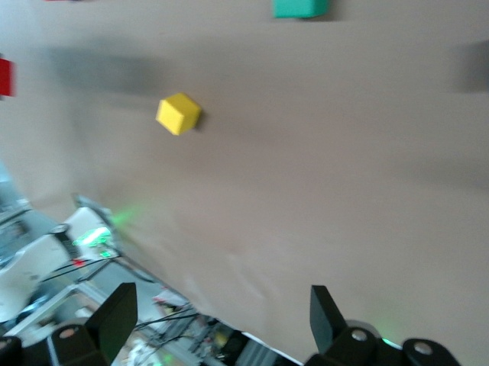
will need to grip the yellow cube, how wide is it 2.9 inches
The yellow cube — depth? 19.9 inches
